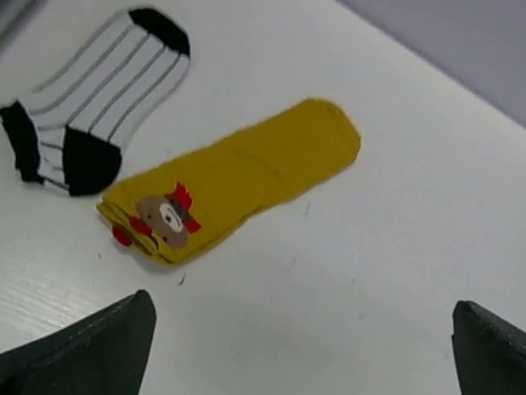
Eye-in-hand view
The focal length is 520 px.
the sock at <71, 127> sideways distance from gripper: left by 211 millimeters
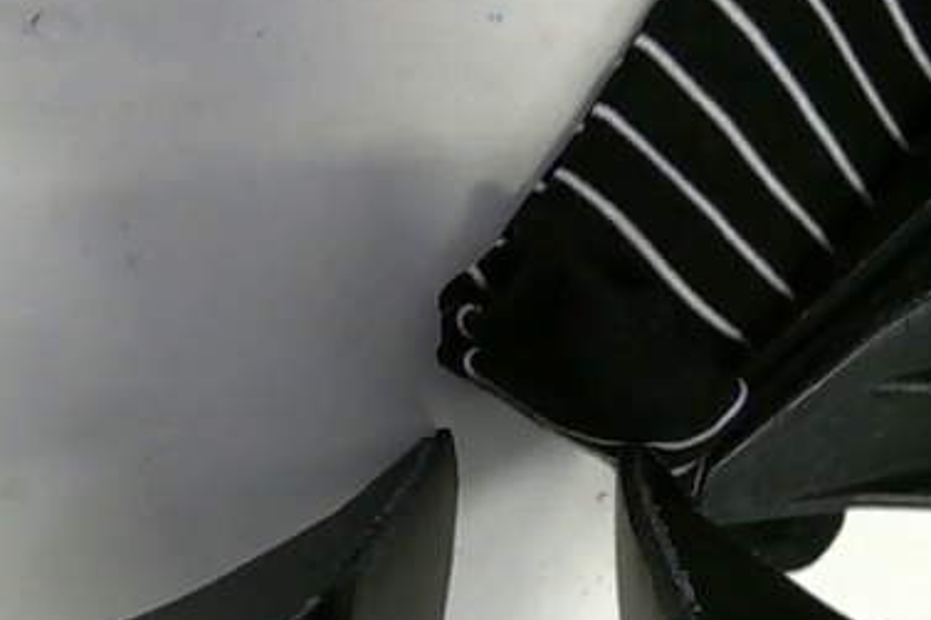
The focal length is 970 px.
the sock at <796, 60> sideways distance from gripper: right by 41 millimeters
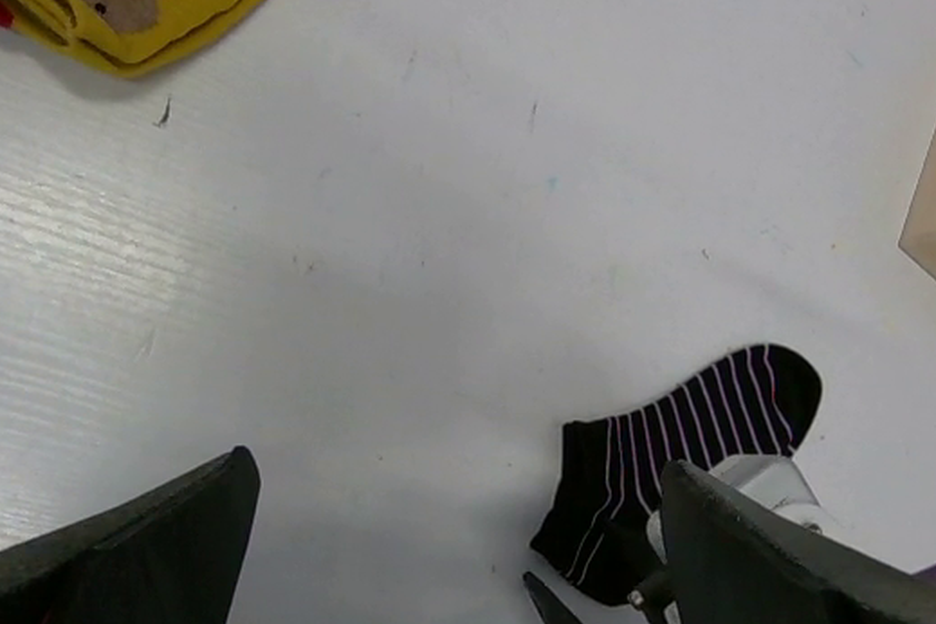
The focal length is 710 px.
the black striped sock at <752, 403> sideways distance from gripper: right by 159 millimeters
